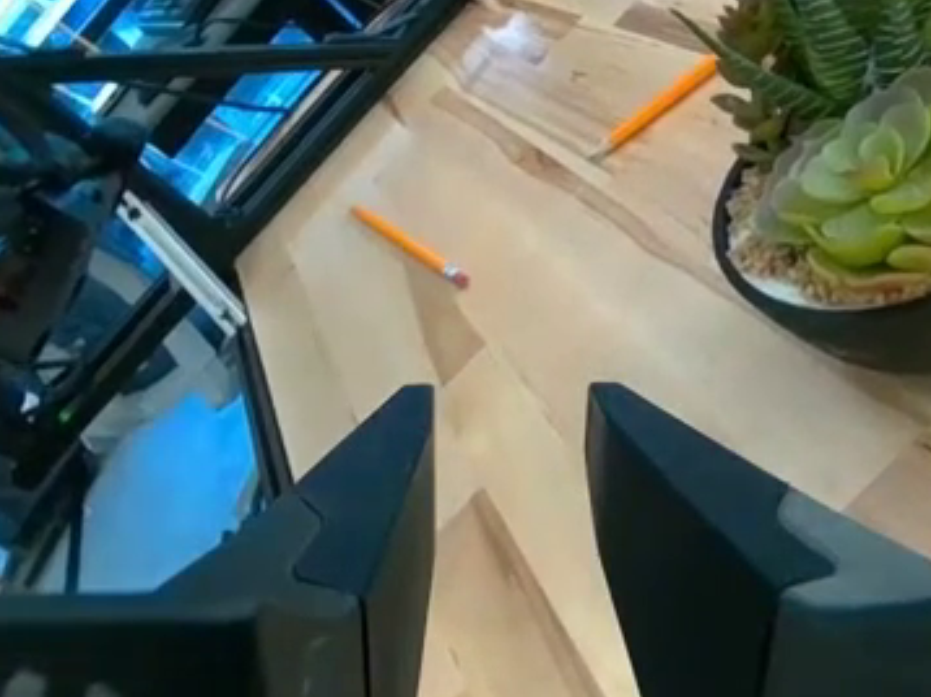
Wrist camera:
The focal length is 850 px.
(1) Along the line the hand is pointing, how far ahead of the fingertips does the plant at (895,191) lie, in centimetres? Leave out the unit.
Solution: 10.7
(2) hmm, the plant at (895,191)... left of my hand or right?
Solution: right
(3) How far is the plant at (895,191) from the tool's pointing line, up or down, in the wrist camera image, in centimetres? Leave out the unit. Count down as positive.
Solution: -0.2
